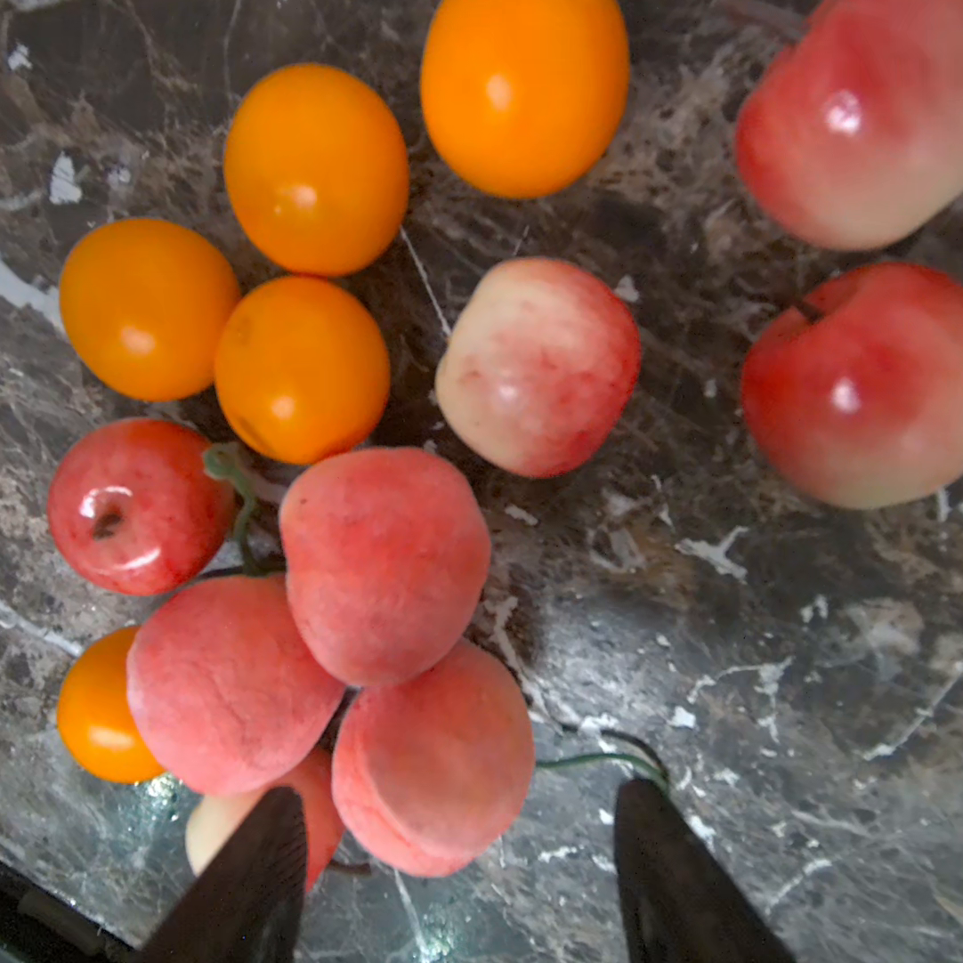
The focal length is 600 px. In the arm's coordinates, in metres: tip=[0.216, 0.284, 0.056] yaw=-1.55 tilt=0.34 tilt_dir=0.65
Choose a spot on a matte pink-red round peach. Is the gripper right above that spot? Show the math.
Matte pink-red round peach: at (383, 529)
Spot straight below the gripper: (477, 766)
Error right in the image ≈ -0.016 m
Error up in the image ≈ 0.041 m
Image right, in the arm's axes = (cos(yaw), sin(yaw)) = (cos(-1.55), sin(-1.55)) = (0.021, -1.000)
Image up, in the arm's axes = (-sin(yaw), cos(yaw)) = (1.000, 0.021)
Move = error right × image right + error up × image up = -0.016 × (0.021, -1.000) + 0.041 × (1.000, 0.021) = (0.041, 0.017) m
Goal = tip + move = (0.216, 0.284) + (0.041, 0.017) = (0.257, 0.301) m
Length of the move = √(0.041² + 0.017²) = 0.044 m
Lined up (within 0.02 m)? 0.044 ≥ 0.02, so no
